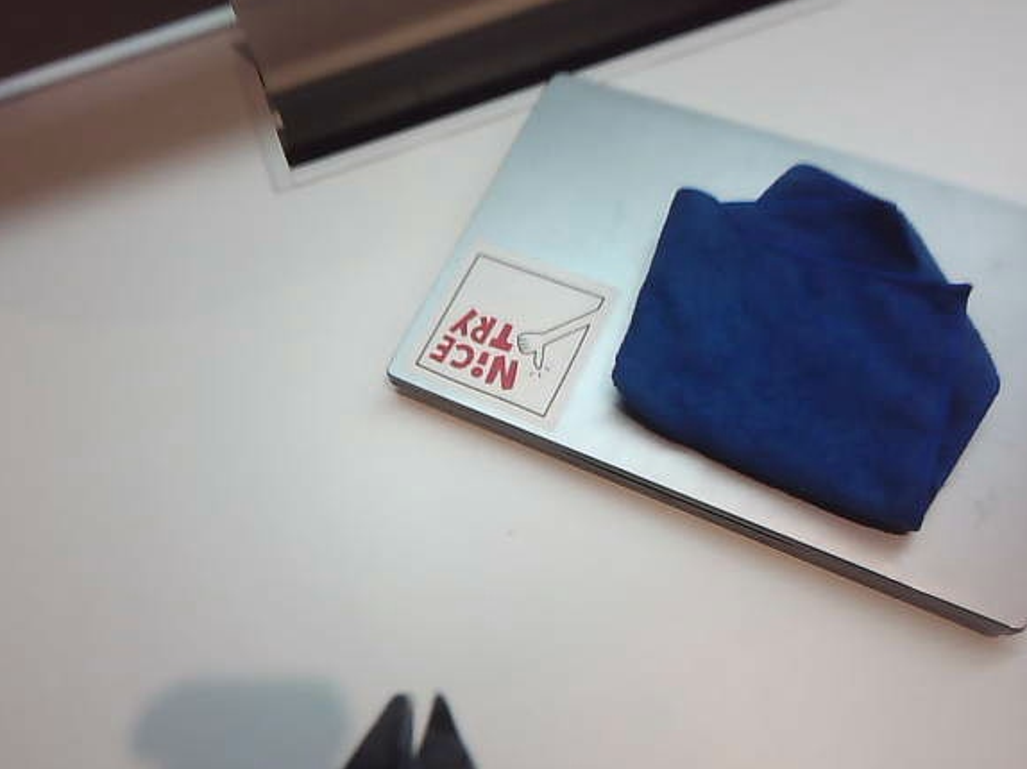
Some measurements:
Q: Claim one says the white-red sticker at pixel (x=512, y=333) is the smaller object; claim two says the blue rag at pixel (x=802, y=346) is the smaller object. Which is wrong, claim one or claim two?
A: claim two
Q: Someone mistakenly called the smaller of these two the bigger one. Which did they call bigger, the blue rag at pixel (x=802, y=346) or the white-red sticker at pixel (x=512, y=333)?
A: the white-red sticker
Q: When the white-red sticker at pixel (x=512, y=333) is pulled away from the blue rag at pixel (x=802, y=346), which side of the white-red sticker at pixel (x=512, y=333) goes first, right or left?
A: left
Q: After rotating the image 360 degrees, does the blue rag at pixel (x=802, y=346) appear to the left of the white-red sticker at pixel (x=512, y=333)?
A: no
